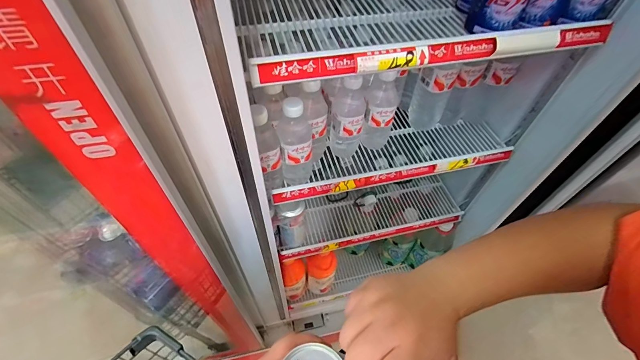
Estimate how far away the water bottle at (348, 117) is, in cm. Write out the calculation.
Endpoints: (353, 75), (340, 158)
Real size ≈ 16.0 cm
Apparent size = √((353 − 340)² + (158 − 75)²) = 84 px
Focal length ≈ 310 px
Distance from the camera = focal length × real size ÷ apparent size = 310 × 16.0 ÷ 84 = 59.0 cm
